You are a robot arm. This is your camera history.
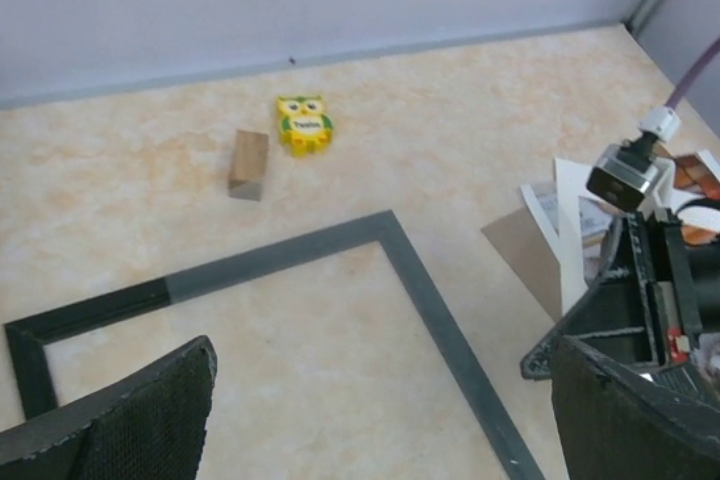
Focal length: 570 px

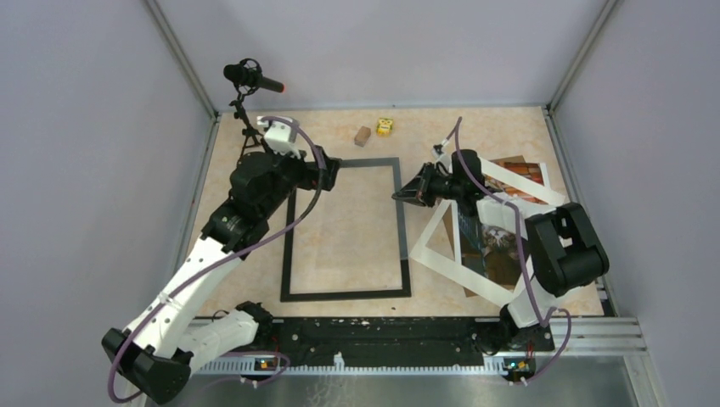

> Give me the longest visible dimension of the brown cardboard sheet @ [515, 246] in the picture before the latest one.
About 9.9 centimeters
